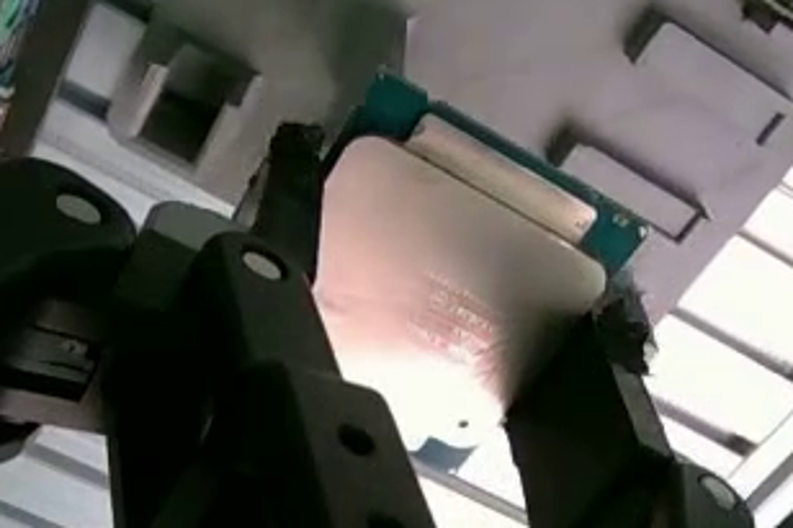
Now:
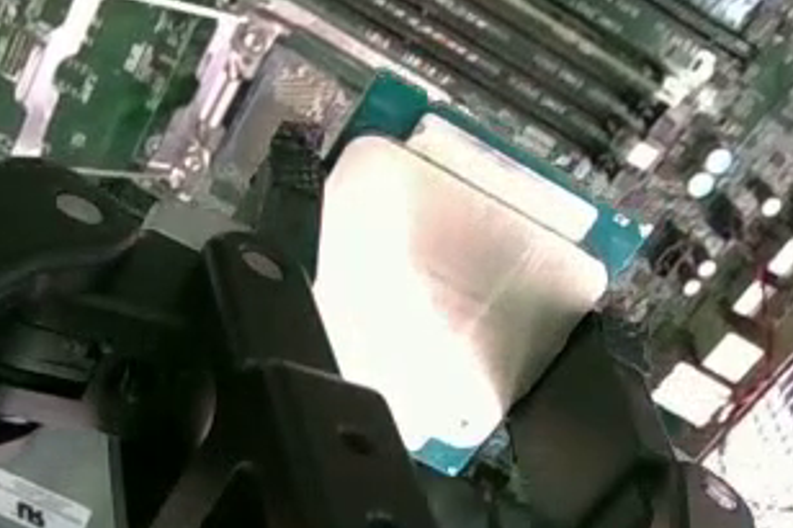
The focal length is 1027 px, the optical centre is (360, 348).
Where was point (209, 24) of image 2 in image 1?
out of view
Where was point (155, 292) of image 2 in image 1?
on the gripper
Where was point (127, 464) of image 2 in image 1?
on the gripper
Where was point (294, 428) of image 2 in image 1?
on the gripper
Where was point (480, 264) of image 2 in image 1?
moved
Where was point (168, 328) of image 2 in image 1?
on the gripper
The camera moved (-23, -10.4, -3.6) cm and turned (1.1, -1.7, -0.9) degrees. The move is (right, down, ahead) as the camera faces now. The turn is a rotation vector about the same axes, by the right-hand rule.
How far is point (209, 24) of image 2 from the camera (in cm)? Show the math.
Match in image 1: out of view, so can't triangulate
Depth ≈ 32.4 cm
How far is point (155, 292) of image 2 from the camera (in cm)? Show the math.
Match in image 1: it moves with the camera, so can't triangulate
Depth ≈ 10.8 cm
